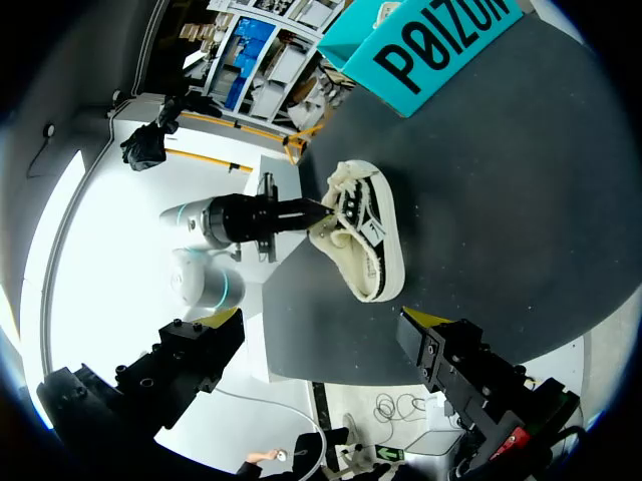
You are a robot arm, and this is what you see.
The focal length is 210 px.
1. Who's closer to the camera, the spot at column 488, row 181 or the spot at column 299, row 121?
the spot at column 488, row 181
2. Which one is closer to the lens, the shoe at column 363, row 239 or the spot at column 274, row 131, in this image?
the shoe at column 363, row 239
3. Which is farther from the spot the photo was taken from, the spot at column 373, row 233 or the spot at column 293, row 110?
the spot at column 293, row 110
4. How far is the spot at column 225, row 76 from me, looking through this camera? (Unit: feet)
7.2 feet
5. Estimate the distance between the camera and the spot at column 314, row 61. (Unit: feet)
6.3 feet
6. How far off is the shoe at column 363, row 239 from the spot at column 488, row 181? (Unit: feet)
0.6 feet
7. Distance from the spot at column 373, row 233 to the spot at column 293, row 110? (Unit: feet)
8.3 feet
